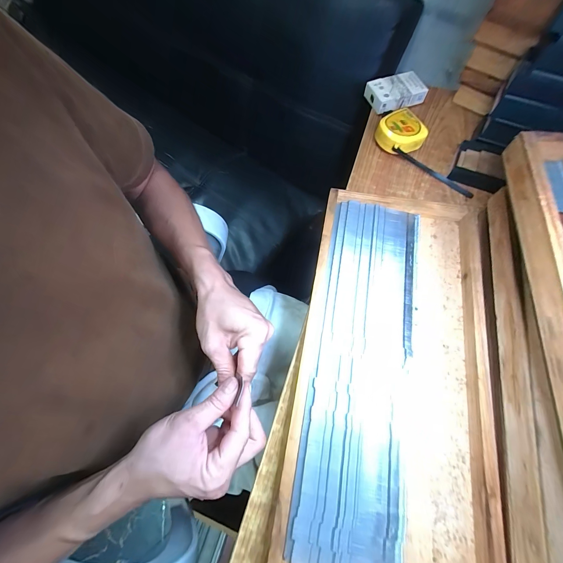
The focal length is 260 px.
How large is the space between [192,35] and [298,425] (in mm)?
1302

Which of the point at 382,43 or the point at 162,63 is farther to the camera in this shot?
the point at 162,63

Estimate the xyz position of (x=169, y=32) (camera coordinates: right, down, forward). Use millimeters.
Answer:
(-446, -988, 1032)

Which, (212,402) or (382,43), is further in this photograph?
(382,43)

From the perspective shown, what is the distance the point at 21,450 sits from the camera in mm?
183

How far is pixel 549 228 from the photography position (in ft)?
0.712

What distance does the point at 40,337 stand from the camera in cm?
18.7

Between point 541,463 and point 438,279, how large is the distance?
0.197 metres

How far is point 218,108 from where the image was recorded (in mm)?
979

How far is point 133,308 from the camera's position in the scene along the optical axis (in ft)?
0.892

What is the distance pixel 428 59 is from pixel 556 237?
1.983ft

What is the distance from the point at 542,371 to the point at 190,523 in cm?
54.2

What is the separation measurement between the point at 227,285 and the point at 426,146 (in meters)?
0.399

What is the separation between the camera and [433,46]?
568mm

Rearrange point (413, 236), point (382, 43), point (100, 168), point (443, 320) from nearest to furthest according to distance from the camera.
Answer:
1. point (100, 168)
2. point (443, 320)
3. point (413, 236)
4. point (382, 43)

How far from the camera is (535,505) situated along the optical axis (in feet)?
0.692

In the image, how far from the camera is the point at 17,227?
0.170 meters

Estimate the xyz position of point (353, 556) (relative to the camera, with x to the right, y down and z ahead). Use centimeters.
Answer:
(6.6, 25.3, 23.9)

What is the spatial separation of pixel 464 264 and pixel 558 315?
0.467ft

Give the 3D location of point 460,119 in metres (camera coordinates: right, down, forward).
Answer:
(0.309, -0.279, 0.450)

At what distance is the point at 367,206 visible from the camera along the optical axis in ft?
1.223

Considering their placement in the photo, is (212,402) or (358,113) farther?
(358,113)

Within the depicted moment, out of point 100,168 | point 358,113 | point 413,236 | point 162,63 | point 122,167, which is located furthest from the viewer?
point 162,63
